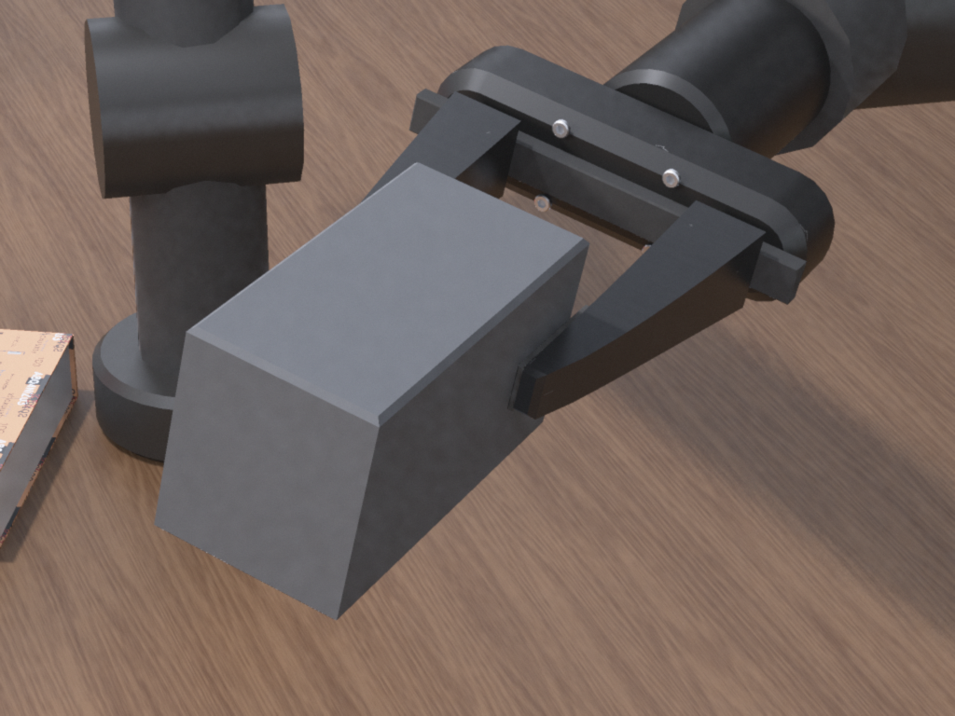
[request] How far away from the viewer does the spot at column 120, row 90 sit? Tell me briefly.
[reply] Somewhere near 1115 mm.
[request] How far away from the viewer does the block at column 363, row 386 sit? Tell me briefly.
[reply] Somewhere near 583 mm.
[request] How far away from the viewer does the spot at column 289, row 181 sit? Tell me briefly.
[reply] Somewhere near 1159 mm.
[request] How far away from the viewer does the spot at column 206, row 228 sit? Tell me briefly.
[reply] Somewhere near 1156 mm.
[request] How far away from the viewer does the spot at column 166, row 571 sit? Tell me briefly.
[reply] Somewhere near 1123 mm.
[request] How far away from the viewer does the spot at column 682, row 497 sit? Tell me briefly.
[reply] Somewhere near 1175 mm.
